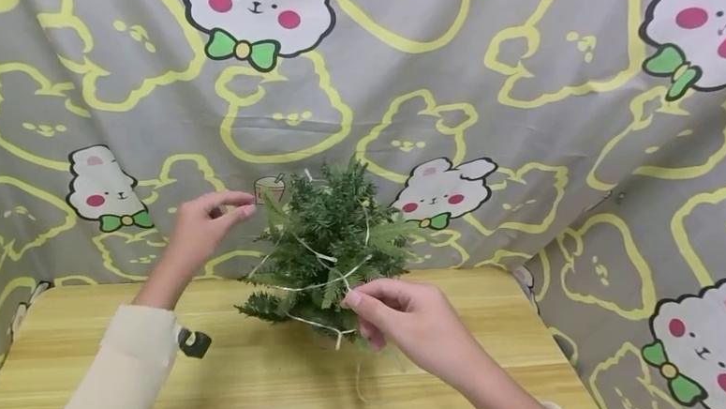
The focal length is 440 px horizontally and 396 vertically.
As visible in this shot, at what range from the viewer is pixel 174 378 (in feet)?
2.212

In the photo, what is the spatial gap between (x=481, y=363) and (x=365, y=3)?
51.4 cm

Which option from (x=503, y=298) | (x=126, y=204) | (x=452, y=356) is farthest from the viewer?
(x=503, y=298)

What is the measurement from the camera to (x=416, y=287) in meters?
0.383

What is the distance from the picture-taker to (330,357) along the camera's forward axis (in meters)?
0.766

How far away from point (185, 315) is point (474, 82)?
26.96 inches

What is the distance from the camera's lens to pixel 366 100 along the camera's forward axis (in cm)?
68.5

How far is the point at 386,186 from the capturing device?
809mm

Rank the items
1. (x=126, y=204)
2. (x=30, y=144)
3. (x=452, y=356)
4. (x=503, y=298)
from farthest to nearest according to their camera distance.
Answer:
1. (x=503, y=298)
2. (x=126, y=204)
3. (x=30, y=144)
4. (x=452, y=356)

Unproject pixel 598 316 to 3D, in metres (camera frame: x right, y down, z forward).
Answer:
(0.380, 0.204, 0.755)

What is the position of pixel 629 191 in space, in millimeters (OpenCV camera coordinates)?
(398, -20, 724)

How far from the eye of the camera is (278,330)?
31.53 inches

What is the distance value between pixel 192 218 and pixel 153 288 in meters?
0.095

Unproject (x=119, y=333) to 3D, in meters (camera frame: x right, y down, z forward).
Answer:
(-0.238, 0.140, 0.392)

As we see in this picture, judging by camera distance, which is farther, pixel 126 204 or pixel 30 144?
pixel 126 204

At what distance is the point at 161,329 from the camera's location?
413mm

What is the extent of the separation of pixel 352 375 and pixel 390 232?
31.0 cm

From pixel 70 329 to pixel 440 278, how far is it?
0.742 meters

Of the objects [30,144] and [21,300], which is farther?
[21,300]

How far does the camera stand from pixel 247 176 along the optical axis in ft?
2.463

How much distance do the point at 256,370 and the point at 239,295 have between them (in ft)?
0.647

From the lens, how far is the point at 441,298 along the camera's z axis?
0.375m
